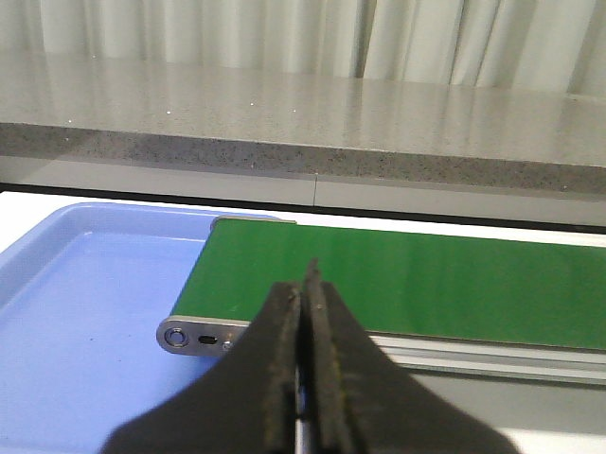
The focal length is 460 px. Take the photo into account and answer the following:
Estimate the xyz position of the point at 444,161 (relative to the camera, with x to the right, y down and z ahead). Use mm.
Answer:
(179, -57, 591)

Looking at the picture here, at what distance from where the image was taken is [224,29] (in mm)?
1113

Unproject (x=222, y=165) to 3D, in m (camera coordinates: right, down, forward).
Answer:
(-0.105, -0.052, 0.598)

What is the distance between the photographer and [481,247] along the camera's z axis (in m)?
0.419

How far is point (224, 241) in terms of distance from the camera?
397mm

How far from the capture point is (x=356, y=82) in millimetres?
1043

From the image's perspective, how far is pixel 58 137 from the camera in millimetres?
582

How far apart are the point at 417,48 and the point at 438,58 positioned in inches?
2.32

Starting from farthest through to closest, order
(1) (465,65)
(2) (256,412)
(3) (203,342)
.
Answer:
(1) (465,65) → (3) (203,342) → (2) (256,412)

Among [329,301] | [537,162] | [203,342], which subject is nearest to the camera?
[329,301]

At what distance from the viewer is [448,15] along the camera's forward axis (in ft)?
3.607

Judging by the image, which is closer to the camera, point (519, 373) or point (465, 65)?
point (519, 373)

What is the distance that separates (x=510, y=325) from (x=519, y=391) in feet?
0.237

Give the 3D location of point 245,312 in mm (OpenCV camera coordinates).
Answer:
(-39, 71, 311)

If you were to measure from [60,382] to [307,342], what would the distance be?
11.76 inches

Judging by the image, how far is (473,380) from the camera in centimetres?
36.0

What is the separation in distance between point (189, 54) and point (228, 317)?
963 millimetres

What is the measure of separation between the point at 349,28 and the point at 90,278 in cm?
89.8

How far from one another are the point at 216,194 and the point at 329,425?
571mm

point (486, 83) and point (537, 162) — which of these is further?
point (486, 83)

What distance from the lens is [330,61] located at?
115.5cm

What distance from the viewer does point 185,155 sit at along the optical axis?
59.2 cm
